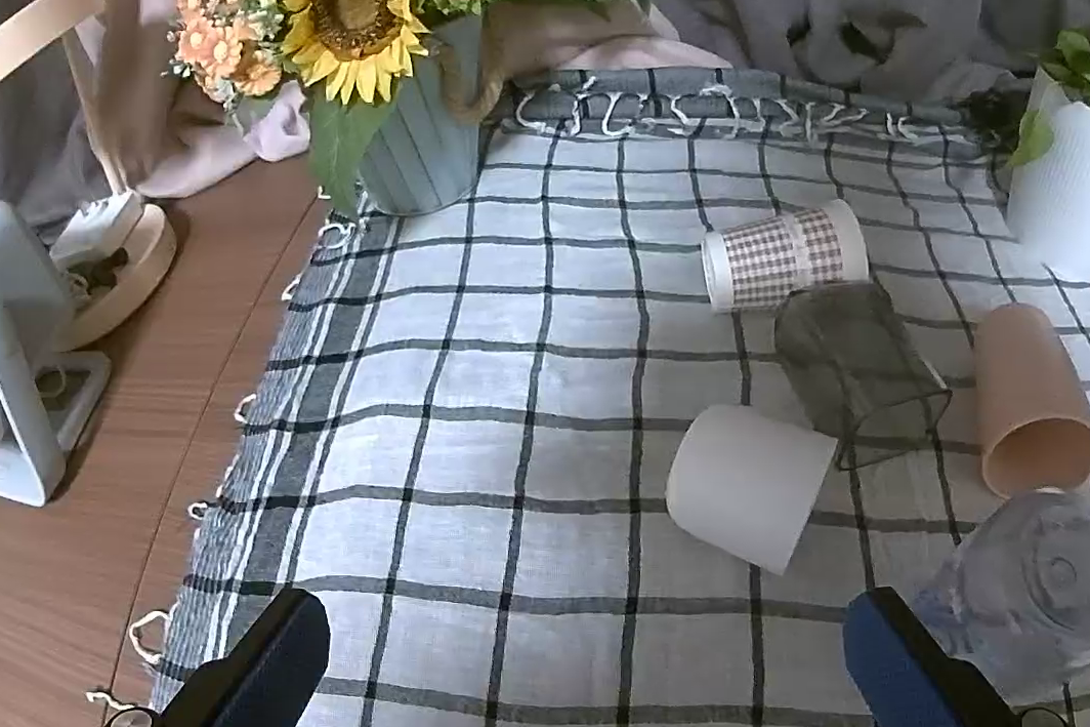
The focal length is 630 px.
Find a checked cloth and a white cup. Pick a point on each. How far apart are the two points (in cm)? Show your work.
Checked cloth: at (573, 724), depth ≈ 25.7 cm
White cup: at (744, 484), depth ≈ 26.0 cm
Gap in the image plane ≈ 13.0 cm
Depth gap = 26.0 - 25.7 = 0.3 cm
Straight-line distance = √(gap in the image plane² + depth gap²) = √(13.0² + 0.3²) = 13.0 cm
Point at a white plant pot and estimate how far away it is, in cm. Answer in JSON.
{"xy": [1085, 197], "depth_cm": 35.3}
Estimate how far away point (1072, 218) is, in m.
0.38
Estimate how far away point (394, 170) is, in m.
0.44
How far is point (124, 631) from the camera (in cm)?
28.7
